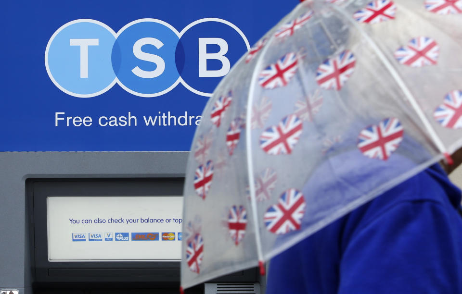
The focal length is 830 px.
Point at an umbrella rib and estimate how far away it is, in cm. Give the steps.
Position in the image: (400, 84)
Endpoints: (333, 5), (447, 156)
Size in pixels = sqrt((447 - 333)**2 + (156 - 5)**2) = 189 px
Real size ~ 38.0 cm
Distance from the camera = focal length * real size / size in pixels = 830 * 38.0 / 189 = 166.9 cm
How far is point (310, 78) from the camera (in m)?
1.719
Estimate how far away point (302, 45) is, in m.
1.760
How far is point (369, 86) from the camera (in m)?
1.679
